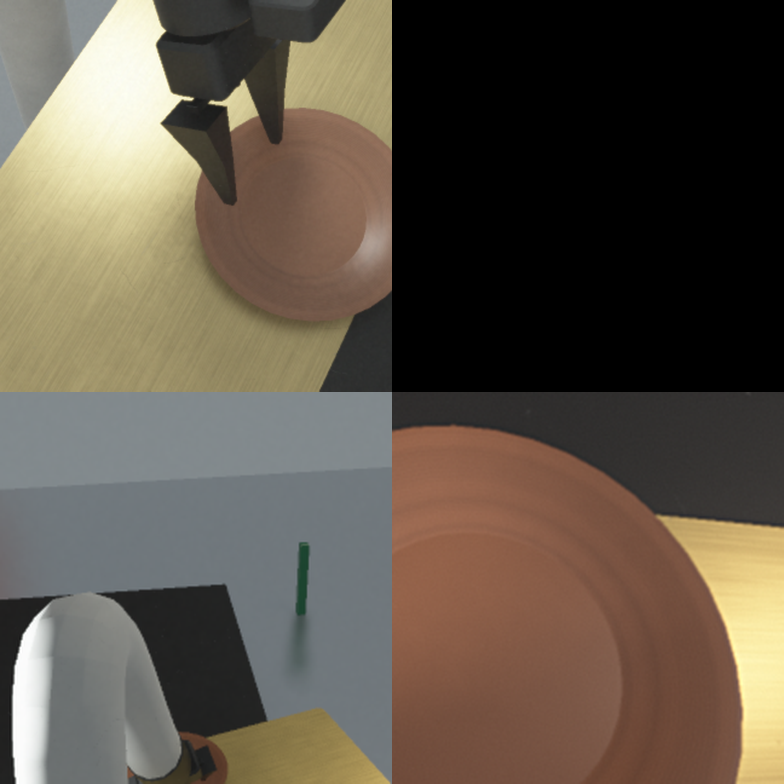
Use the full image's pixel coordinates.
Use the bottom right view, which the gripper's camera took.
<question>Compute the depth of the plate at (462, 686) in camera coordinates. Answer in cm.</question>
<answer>16.7</answer>
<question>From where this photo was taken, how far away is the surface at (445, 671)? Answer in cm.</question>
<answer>16.7</answer>
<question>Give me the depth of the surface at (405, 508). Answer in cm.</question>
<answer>18.1</answer>
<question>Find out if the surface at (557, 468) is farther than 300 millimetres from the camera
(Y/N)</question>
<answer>N.</answer>
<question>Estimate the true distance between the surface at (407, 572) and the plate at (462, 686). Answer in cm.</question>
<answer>4.2</answer>
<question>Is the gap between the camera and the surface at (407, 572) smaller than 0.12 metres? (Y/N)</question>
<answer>N.</answer>
